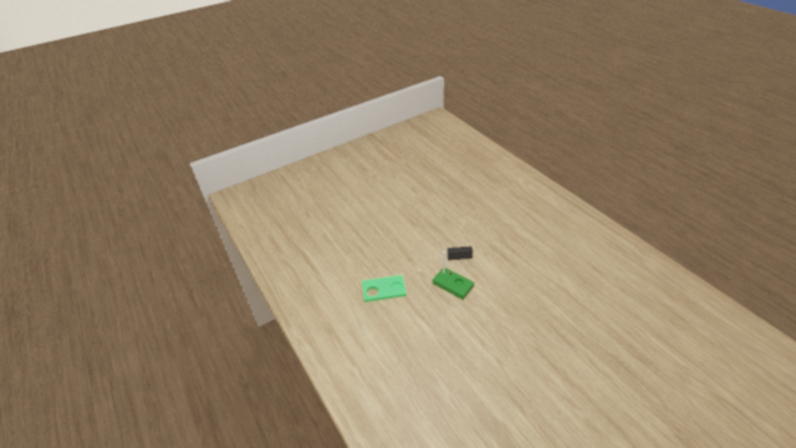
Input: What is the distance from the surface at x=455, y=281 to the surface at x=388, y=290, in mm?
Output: 155 millimetres
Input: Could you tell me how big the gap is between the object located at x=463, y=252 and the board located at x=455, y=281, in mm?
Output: 34 millimetres
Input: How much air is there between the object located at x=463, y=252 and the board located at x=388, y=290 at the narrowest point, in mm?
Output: 119 millimetres
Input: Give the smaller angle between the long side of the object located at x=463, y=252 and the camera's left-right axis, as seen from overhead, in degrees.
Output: 3°
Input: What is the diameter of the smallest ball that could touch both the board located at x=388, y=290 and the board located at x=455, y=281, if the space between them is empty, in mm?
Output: 63 millimetres
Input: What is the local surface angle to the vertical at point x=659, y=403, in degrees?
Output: 90°
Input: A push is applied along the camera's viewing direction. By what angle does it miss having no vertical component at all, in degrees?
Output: 43°
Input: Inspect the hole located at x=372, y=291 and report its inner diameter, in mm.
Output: 29 millimetres
